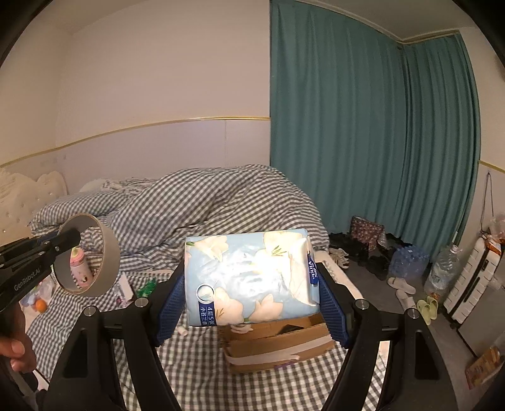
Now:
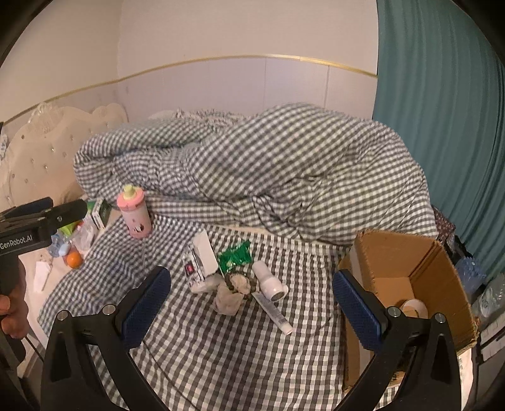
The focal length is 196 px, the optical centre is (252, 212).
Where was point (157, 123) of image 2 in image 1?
[87, 196]
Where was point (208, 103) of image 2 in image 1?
[130, 170]
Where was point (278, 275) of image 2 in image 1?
hidden
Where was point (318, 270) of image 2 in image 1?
hidden
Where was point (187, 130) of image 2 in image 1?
[109, 201]
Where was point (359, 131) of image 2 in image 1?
[224, 181]
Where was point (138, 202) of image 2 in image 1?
[81, 258]
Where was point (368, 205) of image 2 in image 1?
hidden
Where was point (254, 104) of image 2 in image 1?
[167, 167]
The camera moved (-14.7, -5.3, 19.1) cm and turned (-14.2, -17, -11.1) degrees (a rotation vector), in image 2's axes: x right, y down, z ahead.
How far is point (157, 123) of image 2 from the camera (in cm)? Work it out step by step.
Match in image 1: (87, 196)
Lens distortion: too large to triangulate
Depth by eye ≈ 55.9 cm
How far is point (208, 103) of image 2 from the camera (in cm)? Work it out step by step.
Match in image 1: (130, 170)
Lens distortion: too large to triangulate
Depth by eye ≈ 116.5 cm
